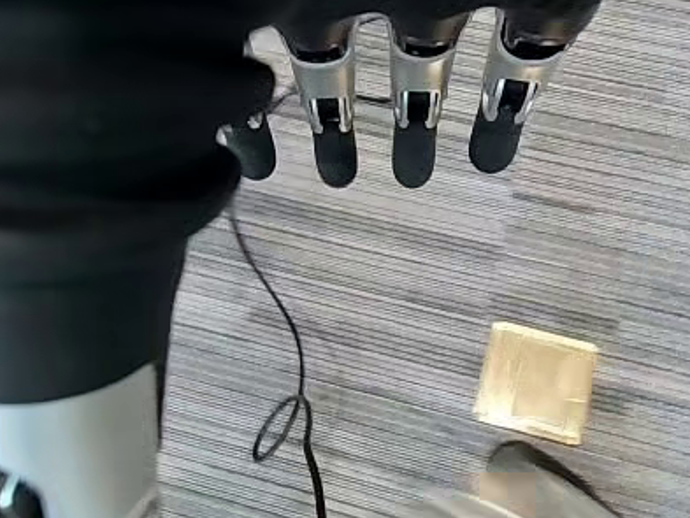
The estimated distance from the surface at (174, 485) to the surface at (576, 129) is 53.9 centimetres.
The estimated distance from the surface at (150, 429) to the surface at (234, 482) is 49.3 centimetres.
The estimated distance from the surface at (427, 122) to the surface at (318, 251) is 41.0 centimetres.
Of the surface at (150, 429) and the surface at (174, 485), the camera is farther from the surface at (174, 485).
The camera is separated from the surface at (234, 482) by 53.0 centimetres.
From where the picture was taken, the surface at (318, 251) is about 57.0 centimetres away.
